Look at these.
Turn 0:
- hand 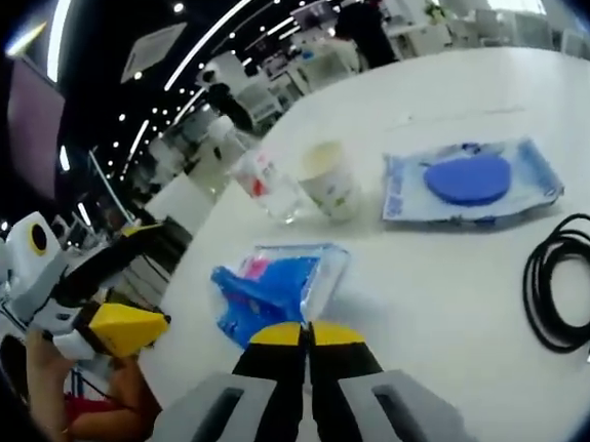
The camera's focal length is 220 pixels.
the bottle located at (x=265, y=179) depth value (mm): 267
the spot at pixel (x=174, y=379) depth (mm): 232
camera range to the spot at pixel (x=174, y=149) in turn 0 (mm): 4408
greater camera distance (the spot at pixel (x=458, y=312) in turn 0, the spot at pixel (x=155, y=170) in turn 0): spot at pixel (x=155, y=170) in turn 0
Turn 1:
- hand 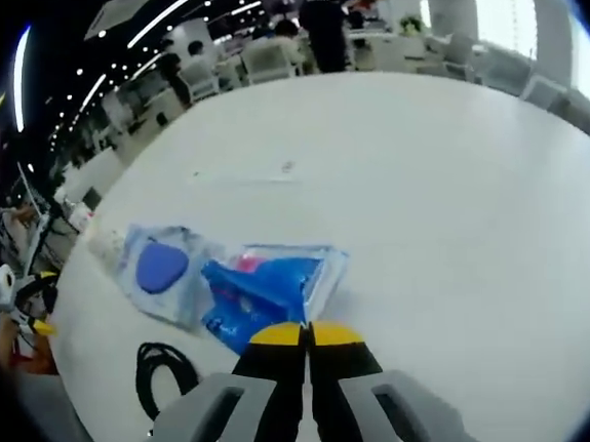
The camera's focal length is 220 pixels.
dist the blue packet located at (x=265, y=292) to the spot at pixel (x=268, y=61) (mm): 2337
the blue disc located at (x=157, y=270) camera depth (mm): 244
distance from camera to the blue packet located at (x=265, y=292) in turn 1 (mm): 133
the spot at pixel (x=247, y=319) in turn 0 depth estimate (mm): 170
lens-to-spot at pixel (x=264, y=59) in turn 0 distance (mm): 2693
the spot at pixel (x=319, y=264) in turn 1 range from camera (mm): 135
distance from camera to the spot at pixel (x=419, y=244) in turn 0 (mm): 180
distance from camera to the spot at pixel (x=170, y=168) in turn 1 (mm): 454
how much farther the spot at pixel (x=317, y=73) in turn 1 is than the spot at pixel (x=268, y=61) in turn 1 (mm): 455
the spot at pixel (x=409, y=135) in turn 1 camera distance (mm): 307
